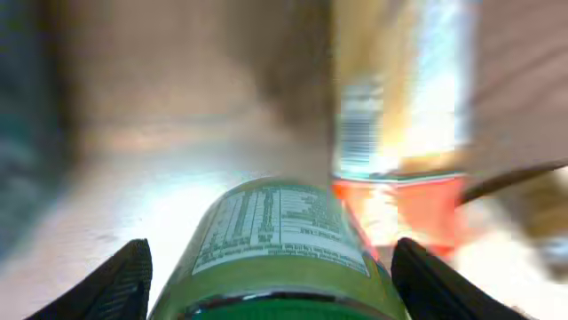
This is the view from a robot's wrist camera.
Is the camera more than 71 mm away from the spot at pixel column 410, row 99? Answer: yes
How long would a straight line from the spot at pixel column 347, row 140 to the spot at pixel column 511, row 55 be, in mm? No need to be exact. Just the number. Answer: 138
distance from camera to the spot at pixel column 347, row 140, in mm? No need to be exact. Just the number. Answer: 185
